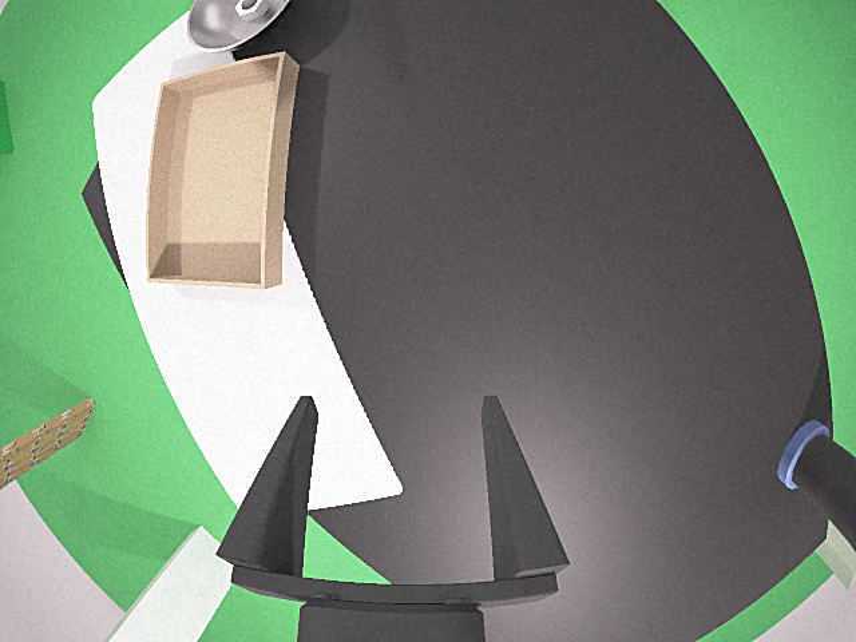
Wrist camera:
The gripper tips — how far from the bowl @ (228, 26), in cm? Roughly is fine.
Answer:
Around 35 cm.
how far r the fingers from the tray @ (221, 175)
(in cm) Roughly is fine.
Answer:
Around 25 cm.
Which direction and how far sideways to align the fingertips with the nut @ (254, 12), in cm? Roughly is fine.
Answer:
13 cm left.
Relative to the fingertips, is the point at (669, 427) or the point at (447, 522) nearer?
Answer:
The point at (447, 522).
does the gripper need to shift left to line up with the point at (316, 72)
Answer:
Yes.
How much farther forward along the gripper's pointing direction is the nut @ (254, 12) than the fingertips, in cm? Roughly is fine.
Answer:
Around 24 cm.
